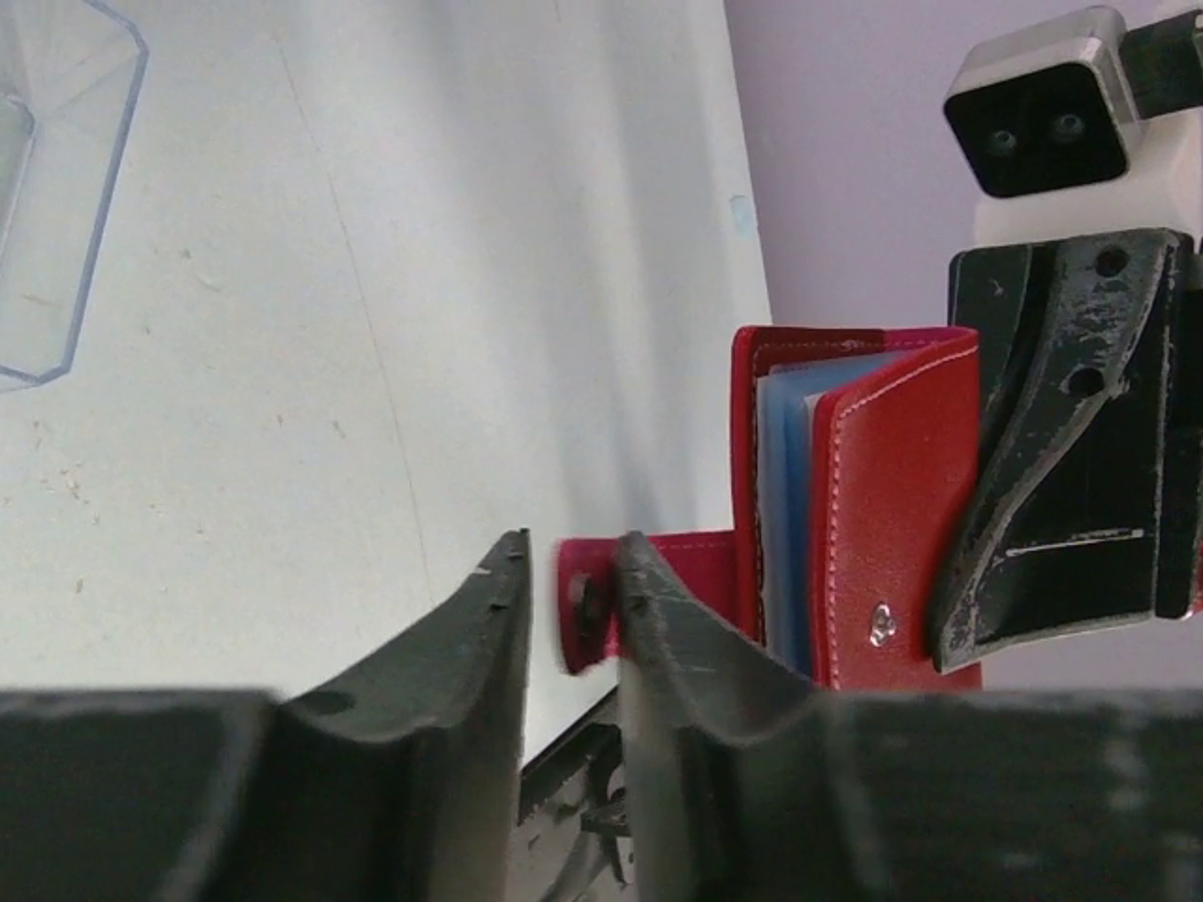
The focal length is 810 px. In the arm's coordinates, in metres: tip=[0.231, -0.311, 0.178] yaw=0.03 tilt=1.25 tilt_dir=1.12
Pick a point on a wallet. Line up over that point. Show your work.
Wallet: at (852, 399)
Where the gripper would land: (122, 558)
Error right in the picture ~ 0.018 m
Error up in the picture ~ 0.026 m
Picture right, in the arm's axes = (cos(yaw), sin(yaw)) = (cos(0.03), sin(0.03)) = (1.000, 0.030)
Picture up, in the arm's axes = (-sin(yaw), cos(yaw)) = (-0.030, 1.000)
Move = error right * picture right + error up * picture up = 0.018 * (1.000, 0.030) + 0.026 * (-0.030, 1.000) = (0.017, 0.027) m
New position = tip + move = (0.231, -0.311) + (0.017, 0.027) = (0.248, -0.284) m
Distance to move = sqrt(0.017**2 + 0.027**2) = 0.032 m
Already lined up (within 0.02 m)? 0.032 >= 0.02, so no
